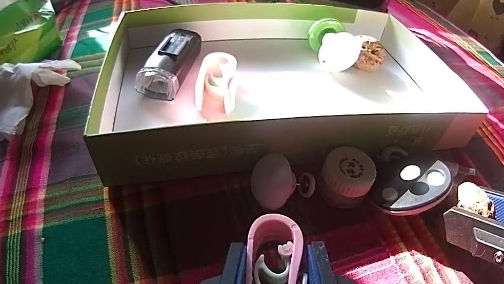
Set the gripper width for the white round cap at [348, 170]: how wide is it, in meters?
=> It's about 0.027 meters across.
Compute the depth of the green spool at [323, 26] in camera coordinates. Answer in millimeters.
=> 233 millimeters, roughly.
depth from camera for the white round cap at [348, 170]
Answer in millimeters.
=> About 153 millimeters.
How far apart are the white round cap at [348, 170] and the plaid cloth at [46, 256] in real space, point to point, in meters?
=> About 0.155 meters.
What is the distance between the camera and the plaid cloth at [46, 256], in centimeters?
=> The camera is 11.9 centimeters from the plaid cloth at [46, 256].
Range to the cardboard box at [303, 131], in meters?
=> Close to 0.148 meters.
